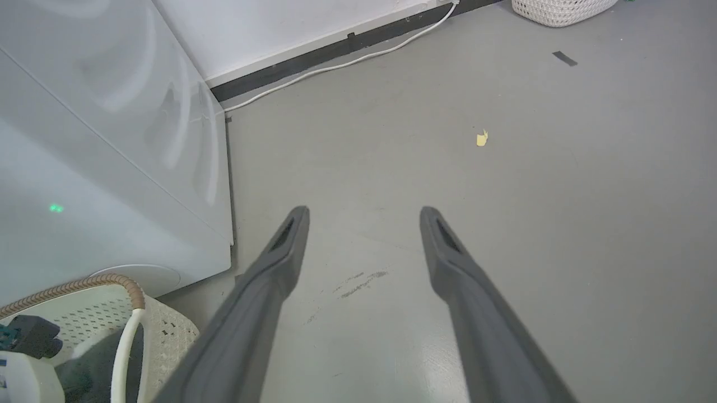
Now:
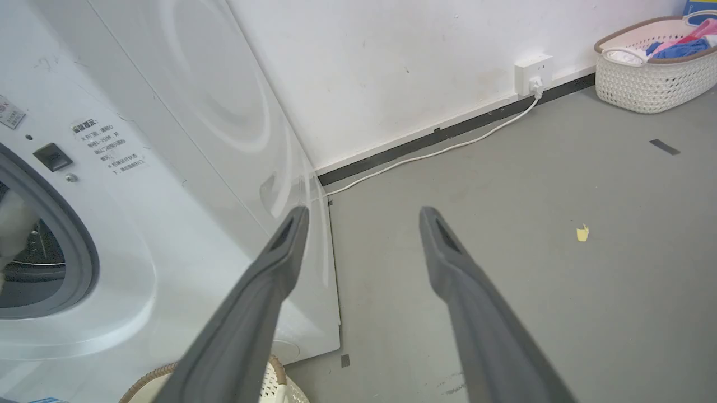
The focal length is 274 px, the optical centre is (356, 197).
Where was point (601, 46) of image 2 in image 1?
out of view
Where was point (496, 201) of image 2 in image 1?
[405, 112]
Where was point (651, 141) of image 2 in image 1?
[554, 53]
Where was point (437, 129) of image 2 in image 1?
[350, 33]
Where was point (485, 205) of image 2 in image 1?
[395, 116]
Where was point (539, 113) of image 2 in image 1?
[456, 23]
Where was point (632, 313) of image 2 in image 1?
[517, 209]
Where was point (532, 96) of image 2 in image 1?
[450, 2]
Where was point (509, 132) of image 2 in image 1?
[425, 42]
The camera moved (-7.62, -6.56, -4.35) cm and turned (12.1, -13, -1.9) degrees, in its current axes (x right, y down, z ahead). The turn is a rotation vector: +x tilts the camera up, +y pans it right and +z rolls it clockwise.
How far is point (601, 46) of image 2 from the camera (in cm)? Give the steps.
Same point in image 1: out of view, so can't triangulate
Depth by eye ≈ 70.1 cm
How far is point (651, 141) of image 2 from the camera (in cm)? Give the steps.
Same point in image 1: (554, 53)
Lens distortion: too large to triangulate
Depth by eye ≈ 61.8 cm
